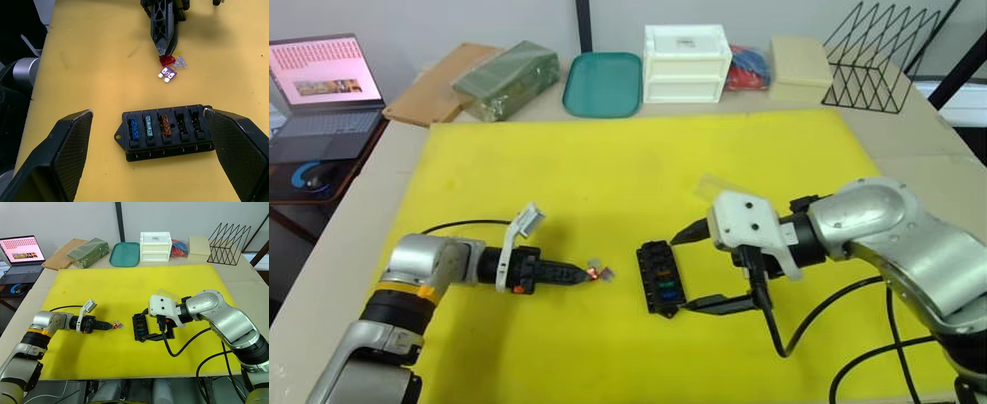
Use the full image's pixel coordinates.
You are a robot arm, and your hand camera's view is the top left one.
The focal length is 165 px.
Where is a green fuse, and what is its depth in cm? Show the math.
Pixel: (149, 125)
Opposite edges: (148, 116), (150, 138)
Span in pixels = sqrt((150 - 148)^2 + (138 - 116)^2) = 22 px
Physical span: about 2.1 cm
Distance = focal length * physical span / span in pixels = 165 * 2.1 / 22 = 15.8 cm
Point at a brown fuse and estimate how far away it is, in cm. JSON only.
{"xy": [164, 123], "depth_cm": 15.5}
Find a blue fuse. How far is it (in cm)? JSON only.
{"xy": [133, 127], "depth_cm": 15.4}
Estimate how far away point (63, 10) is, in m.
0.246
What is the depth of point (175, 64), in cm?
21.8
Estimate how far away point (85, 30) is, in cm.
23.3
